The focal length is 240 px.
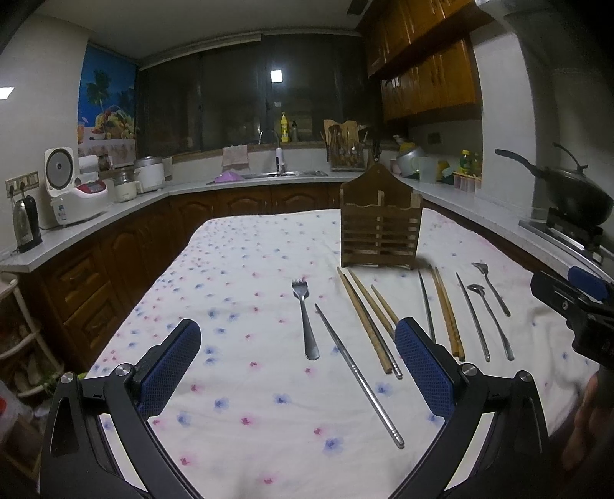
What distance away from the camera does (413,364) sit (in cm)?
8.3

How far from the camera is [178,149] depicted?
1.918 metres

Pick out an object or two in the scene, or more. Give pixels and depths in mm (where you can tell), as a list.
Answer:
- fork (304,318): 299 mm
- slatted wooden utensil holder (379,227): 387 mm
- sink (284,175)
- rice cooker (73,191)
- black wok (576,191)
- floral cloth (250,268): 432 mm

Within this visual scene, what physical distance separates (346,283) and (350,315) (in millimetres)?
78

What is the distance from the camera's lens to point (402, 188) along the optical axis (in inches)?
16.17

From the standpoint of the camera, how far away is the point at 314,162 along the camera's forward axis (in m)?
1.846

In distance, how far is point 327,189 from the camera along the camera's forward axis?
1427 millimetres

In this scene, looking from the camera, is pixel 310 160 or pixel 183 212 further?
pixel 310 160

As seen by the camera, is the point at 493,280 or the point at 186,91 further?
the point at 186,91

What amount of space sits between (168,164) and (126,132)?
0.612 meters

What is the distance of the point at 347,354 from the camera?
0.238m

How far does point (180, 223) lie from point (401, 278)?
4.879 feet

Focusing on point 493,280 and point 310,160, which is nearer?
point 493,280

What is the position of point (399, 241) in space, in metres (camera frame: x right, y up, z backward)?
(0.182, 0.019, -0.389)

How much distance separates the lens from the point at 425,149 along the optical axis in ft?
5.367

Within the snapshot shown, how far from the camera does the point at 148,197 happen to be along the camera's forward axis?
127.4cm

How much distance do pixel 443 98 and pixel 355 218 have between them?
1177 millimetres

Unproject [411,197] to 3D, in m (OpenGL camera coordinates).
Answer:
(0.219, 0.103, -0.401)
